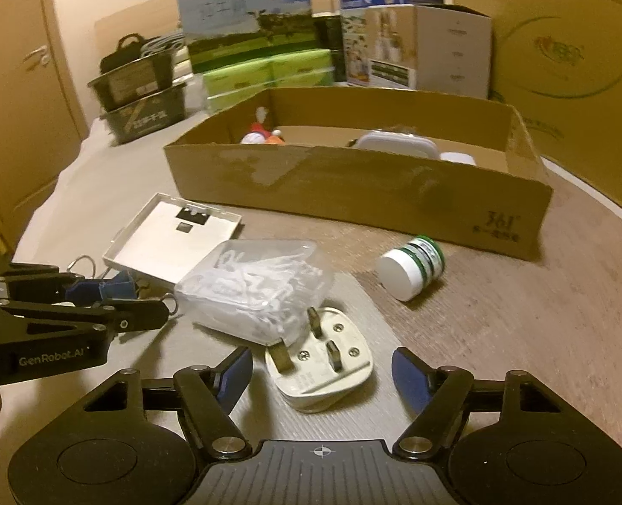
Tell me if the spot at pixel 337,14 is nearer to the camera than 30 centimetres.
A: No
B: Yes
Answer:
A
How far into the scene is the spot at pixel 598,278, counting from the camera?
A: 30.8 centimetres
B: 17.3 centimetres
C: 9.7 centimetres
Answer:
B
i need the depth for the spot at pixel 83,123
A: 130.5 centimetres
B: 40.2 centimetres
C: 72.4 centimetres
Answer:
A
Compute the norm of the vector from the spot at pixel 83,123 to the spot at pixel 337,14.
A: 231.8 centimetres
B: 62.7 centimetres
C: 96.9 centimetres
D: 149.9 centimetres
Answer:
D
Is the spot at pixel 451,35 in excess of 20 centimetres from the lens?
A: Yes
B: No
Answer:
A
